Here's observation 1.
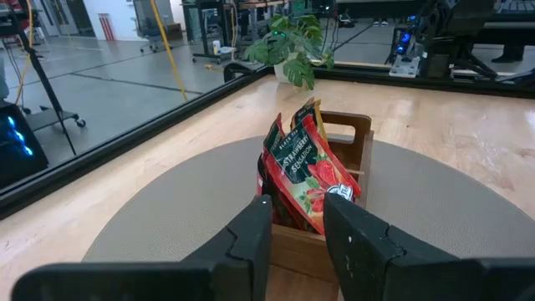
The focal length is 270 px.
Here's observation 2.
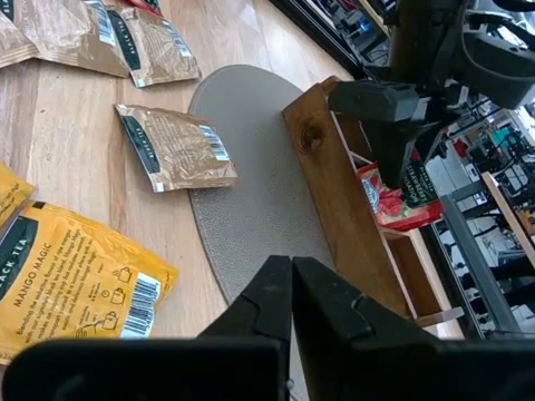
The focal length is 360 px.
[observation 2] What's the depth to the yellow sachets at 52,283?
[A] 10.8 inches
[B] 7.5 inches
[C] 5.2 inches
C
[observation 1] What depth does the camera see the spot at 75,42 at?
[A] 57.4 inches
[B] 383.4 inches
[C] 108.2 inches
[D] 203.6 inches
D
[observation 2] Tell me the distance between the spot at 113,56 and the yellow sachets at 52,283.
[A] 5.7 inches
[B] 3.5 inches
A
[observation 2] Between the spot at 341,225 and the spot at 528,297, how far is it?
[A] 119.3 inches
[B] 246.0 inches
A
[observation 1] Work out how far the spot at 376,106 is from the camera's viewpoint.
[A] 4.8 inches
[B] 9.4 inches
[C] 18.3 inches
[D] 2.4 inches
C
